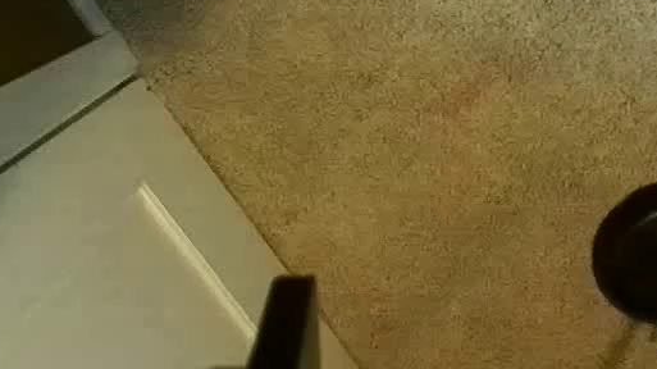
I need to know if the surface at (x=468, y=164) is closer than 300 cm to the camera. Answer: yes
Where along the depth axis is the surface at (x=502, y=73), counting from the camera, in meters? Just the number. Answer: 1.14
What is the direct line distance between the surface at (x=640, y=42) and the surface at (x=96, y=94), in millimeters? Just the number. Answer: 636
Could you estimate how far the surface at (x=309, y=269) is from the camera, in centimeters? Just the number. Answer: 127
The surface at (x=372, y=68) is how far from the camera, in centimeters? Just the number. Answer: 116
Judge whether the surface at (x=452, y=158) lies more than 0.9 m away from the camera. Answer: yes
